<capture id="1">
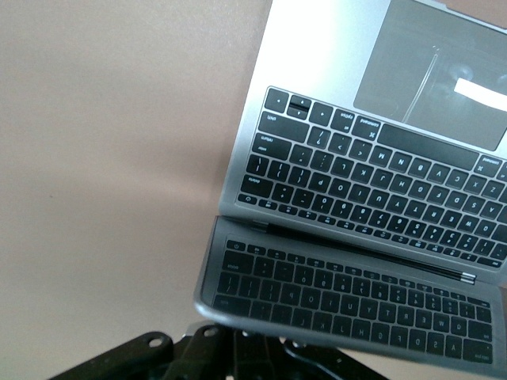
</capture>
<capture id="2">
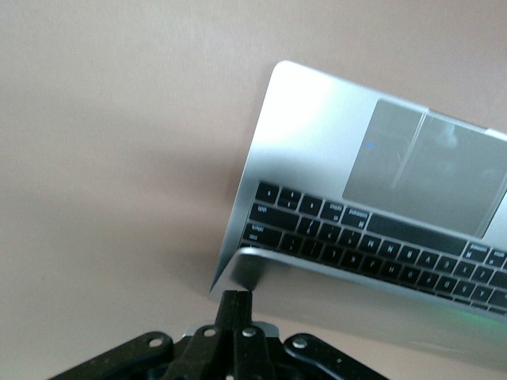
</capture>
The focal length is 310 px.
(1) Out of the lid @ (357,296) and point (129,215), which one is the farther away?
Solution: Point (129,215)
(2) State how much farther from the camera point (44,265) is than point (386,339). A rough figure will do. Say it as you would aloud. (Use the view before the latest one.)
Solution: Five centimetres
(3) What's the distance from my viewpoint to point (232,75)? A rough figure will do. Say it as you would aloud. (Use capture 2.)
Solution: Twenty-three centimetres
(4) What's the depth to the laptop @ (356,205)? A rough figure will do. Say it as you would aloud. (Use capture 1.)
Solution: Twenty-eight centimetres
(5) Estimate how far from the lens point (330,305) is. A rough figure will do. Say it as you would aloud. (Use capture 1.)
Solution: Twenty-four centimetres
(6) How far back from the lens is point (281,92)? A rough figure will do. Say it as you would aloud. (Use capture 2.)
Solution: Twenty-three centimetres
